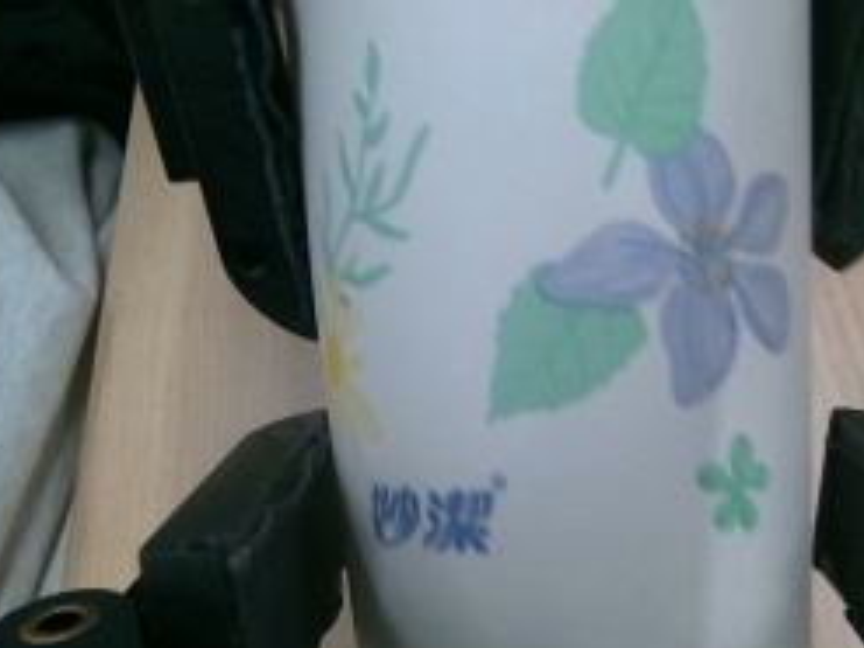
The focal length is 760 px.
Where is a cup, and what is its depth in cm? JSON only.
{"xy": [561, 145], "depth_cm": 6.0}
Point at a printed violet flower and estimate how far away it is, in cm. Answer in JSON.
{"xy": [718, 274], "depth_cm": 6.5}
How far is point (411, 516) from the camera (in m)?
0.07
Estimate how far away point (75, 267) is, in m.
0.23
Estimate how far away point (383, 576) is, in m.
0.07
